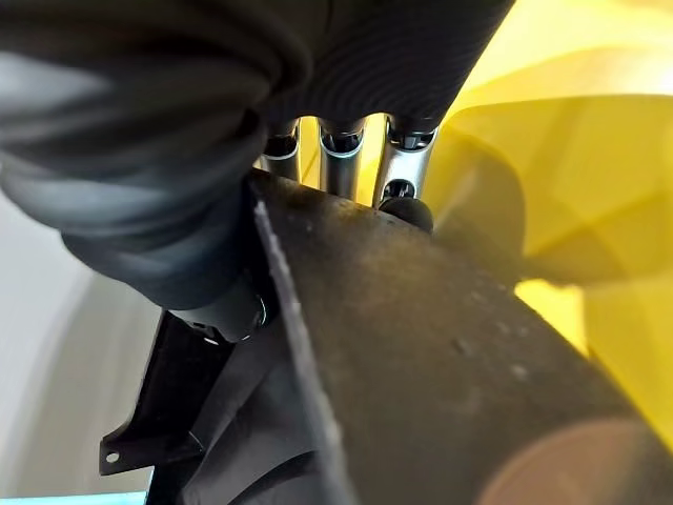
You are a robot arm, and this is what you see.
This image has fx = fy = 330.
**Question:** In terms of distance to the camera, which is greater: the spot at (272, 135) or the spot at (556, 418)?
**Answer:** spot at (272, 135)

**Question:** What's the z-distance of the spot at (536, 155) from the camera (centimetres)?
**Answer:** 14.6

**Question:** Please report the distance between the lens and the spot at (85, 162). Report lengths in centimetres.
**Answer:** 4.6

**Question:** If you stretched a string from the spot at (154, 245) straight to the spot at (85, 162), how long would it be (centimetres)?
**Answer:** 2.1

